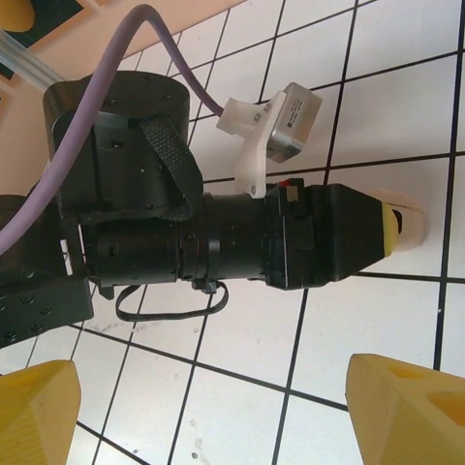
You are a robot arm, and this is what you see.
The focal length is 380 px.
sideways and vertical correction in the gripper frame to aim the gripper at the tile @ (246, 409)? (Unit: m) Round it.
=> You'd move 0.03 metres right and 0.20 metres down.
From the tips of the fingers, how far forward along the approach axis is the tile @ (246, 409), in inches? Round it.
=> 6 inches along the approach axis.
